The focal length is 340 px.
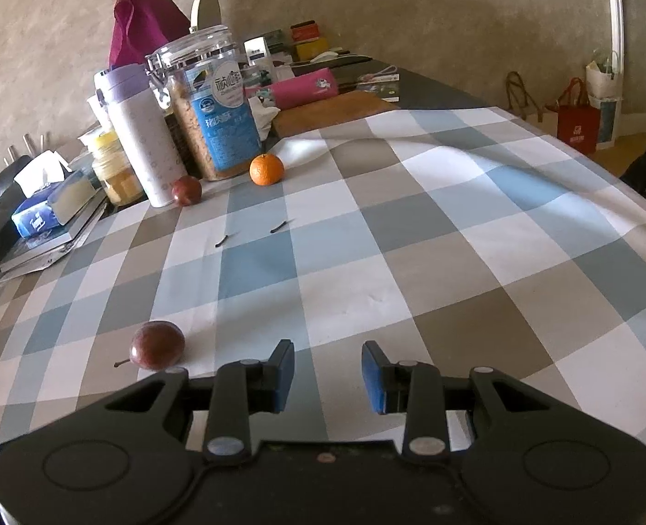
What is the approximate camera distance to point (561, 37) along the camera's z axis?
129.2 cm

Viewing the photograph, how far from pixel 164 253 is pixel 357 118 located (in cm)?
30.9

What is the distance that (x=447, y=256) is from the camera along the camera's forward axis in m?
0.236

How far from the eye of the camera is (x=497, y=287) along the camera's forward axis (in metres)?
0.204

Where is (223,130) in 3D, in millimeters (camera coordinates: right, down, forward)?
(-120, -160, 382)

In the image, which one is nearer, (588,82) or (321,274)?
(321,274)

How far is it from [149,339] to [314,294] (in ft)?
0.381

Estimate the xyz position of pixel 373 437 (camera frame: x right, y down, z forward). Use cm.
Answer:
(2.5, 8.7, 15.4)

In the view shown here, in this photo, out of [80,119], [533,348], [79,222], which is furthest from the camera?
[80,119]

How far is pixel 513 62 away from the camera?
1397 mm

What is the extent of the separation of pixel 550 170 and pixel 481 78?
5.093ft

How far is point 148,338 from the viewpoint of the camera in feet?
0.650

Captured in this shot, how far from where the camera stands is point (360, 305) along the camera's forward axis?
221 millimetres

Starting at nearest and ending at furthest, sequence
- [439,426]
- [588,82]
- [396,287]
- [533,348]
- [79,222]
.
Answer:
1. [439,426]
2. [533,348]
3. [396,287]
4. [79,222]
5. [588,82]

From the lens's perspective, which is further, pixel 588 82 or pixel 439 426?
pixel 588 82

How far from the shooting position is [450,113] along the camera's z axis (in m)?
0.439

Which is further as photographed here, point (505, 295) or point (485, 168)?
point (485, 168)

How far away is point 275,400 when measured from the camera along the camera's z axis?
0.092 metres

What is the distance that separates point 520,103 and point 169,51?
6.099 ft

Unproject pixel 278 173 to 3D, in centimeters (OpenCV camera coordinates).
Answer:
(-5.0, -9.9, 37.5)

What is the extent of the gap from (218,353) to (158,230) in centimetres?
22.3

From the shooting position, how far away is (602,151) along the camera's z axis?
62.89 inches

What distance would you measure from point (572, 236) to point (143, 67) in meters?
0.485
